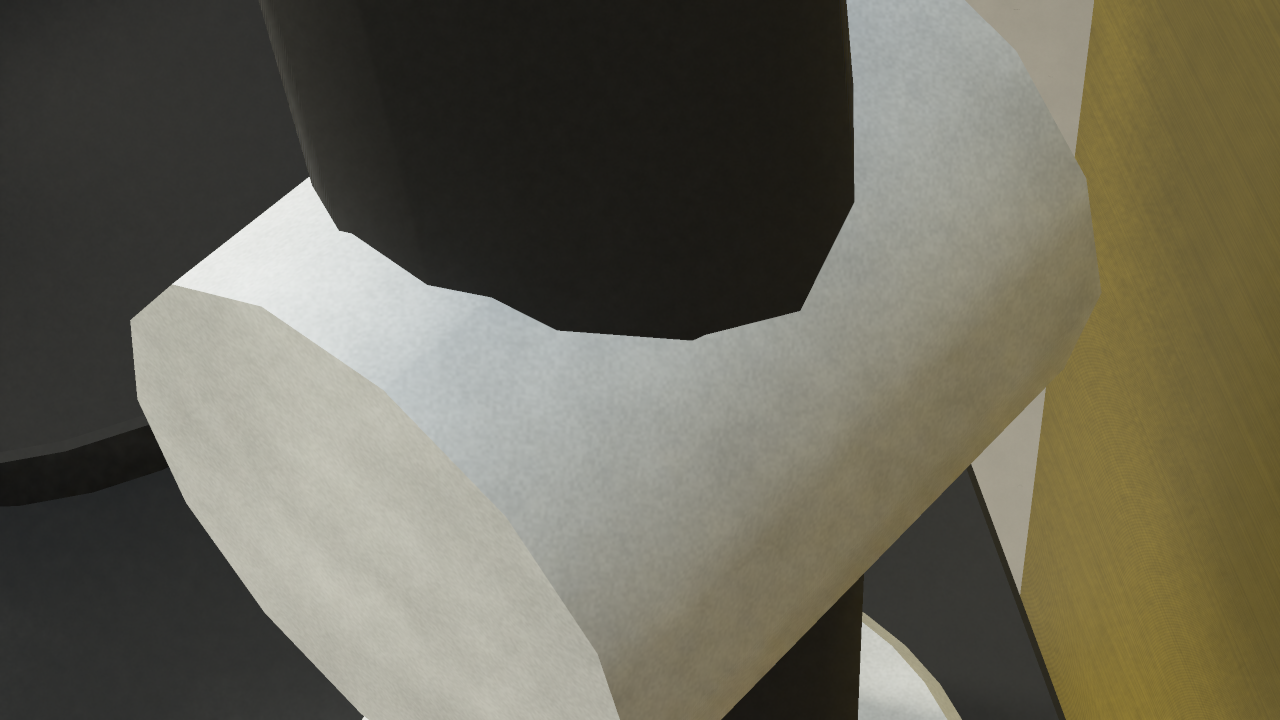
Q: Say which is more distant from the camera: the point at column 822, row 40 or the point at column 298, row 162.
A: point at column 298, row 162
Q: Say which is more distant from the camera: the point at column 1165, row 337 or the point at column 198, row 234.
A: point at column 1165, row 337
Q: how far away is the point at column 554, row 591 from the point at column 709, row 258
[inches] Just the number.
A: 1.8
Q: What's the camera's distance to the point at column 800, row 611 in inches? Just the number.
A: 14.3
